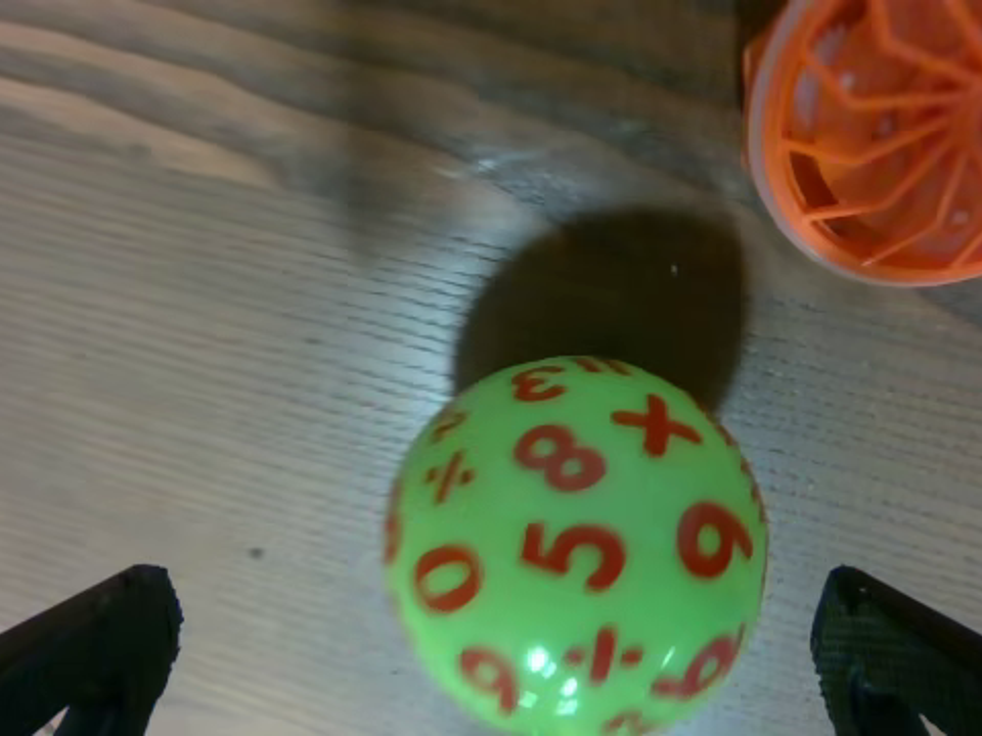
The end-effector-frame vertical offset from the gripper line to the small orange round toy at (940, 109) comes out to 6.5 cm up.
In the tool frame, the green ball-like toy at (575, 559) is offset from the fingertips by 1.3 cm right, 1.1 cm up and 0.3 cm back.
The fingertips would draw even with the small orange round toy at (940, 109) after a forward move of 2.1 cm.
